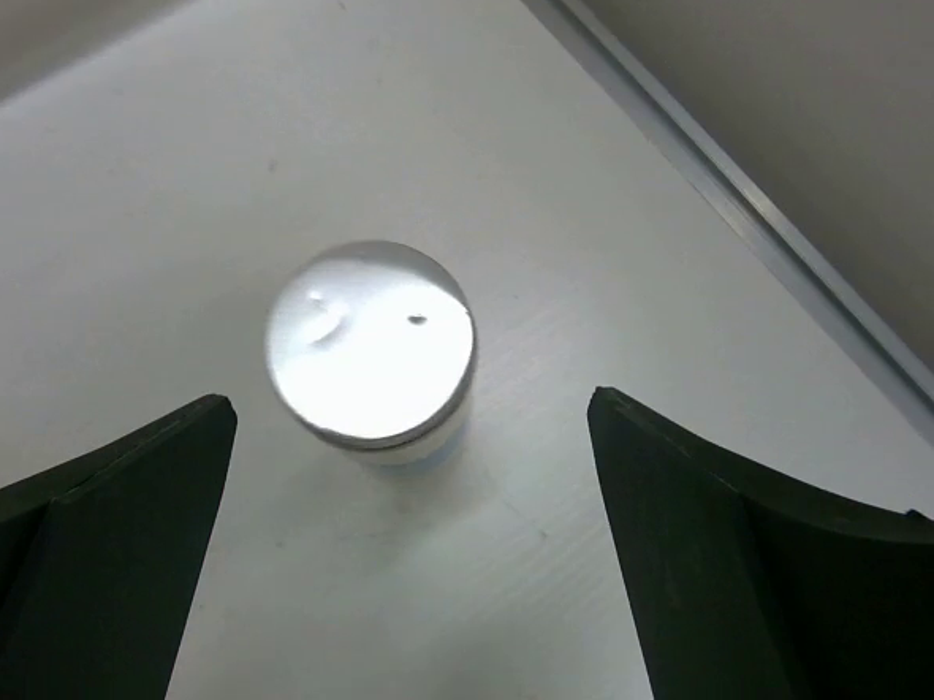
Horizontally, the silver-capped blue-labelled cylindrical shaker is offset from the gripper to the left.
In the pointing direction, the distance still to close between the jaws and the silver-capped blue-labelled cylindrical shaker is 1 inch.
